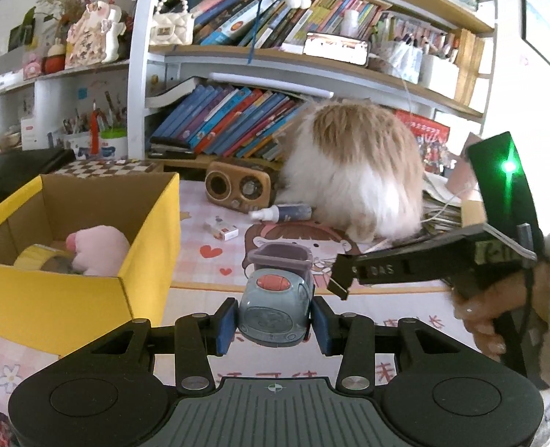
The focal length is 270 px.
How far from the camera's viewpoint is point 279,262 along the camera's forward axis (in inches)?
5.26

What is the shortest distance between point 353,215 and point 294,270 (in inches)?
13.72

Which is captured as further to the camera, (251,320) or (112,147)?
(112,147)

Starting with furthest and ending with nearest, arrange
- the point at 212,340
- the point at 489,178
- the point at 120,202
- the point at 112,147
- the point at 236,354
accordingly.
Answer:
the point at 112,147, the point at 120,202, the point at 236,354, the point at 489,178, the point at 212,340

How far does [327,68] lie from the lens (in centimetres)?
59.0

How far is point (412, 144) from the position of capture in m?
0.424

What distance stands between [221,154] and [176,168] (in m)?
0.126

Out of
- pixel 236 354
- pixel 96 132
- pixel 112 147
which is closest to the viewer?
pixel 236 354

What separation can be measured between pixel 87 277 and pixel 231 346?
16.0cm

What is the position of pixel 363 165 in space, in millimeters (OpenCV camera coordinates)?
(135, -90, 398)

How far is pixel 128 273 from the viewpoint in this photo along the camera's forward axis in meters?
0.165

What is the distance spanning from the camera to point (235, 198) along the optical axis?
505mm

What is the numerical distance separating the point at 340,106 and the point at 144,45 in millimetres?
459

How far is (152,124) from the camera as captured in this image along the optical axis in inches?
24.73

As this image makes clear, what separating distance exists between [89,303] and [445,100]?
2.683 ft

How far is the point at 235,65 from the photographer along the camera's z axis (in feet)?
2.190

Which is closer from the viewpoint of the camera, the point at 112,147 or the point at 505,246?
the point at 505,246

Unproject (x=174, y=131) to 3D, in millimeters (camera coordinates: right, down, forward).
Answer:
(-265, -245, 660)

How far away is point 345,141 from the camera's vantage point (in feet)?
1.334

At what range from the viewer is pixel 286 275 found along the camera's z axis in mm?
127

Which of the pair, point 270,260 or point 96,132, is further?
point 96,132

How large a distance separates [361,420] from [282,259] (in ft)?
0.309

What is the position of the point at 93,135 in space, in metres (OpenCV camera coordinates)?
(-0.471, -0.235, 0.575)
